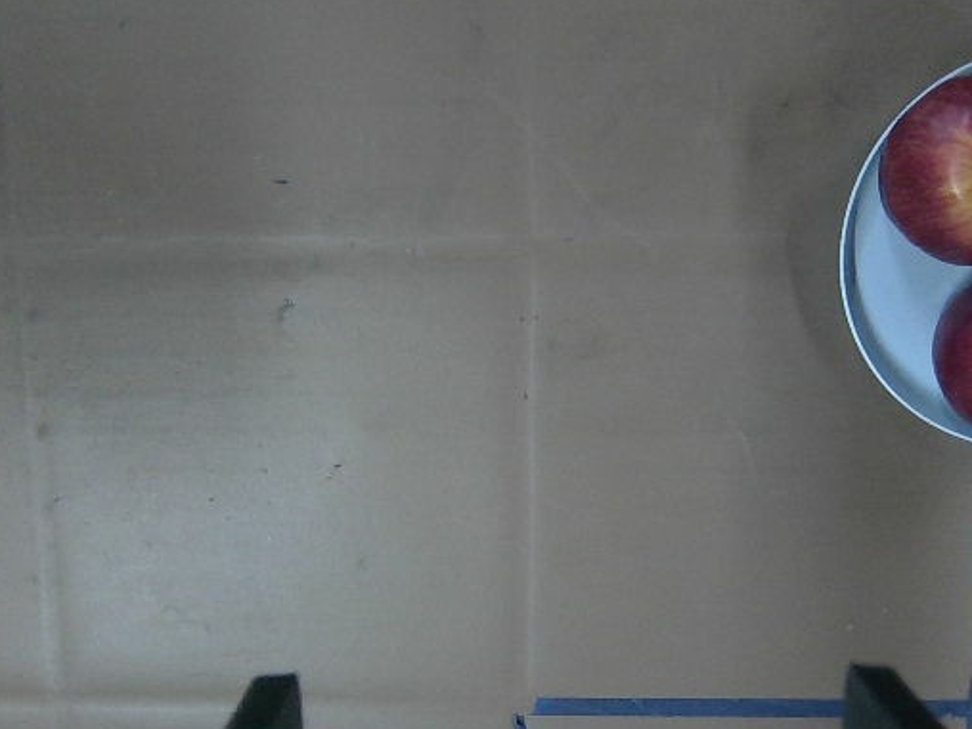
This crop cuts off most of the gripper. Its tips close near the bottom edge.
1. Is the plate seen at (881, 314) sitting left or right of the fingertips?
Right.
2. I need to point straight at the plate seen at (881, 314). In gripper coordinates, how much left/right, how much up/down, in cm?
16.2 centimetres right and 5.9 centimetres up.
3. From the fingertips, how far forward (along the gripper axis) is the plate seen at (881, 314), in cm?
Approximately 26.0 centimetres.
